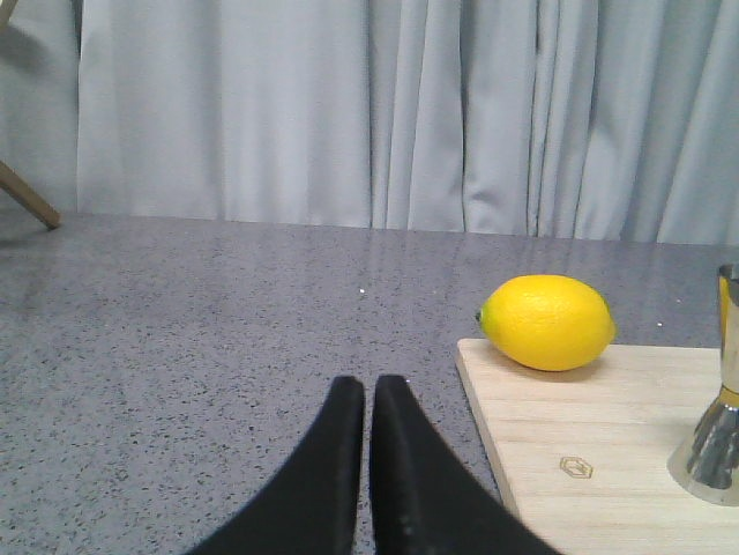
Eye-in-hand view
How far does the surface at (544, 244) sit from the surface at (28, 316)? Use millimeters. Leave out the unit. 566
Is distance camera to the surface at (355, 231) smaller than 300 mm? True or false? false
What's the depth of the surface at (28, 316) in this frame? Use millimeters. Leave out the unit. 471
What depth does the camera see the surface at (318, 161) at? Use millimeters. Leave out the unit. 715
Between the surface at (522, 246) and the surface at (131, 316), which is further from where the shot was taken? surface at (522, 246)
